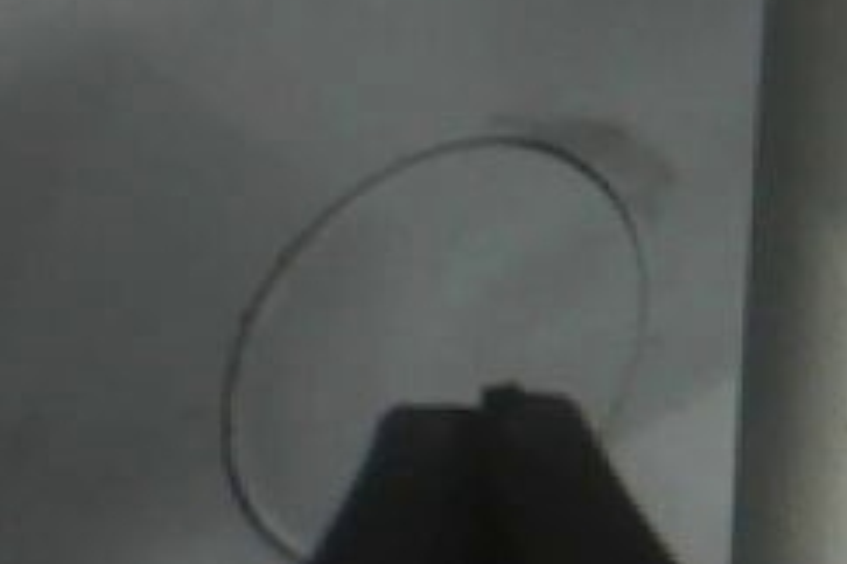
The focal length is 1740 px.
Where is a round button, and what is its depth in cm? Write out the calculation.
Location: (463, 271)
Endpoints: (228, 414), (633, 231)
Size in the image = sqrt((633 - 228)^2 + (414 - 231)^2) = 444 px
Real size: about 3.3 cm
Distance = focal length * real size / size in the image = 1740 * 3.3 / 444 = 12.9 cm
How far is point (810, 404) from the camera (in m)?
0.165
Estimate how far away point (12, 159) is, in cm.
10.5
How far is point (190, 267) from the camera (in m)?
0.113
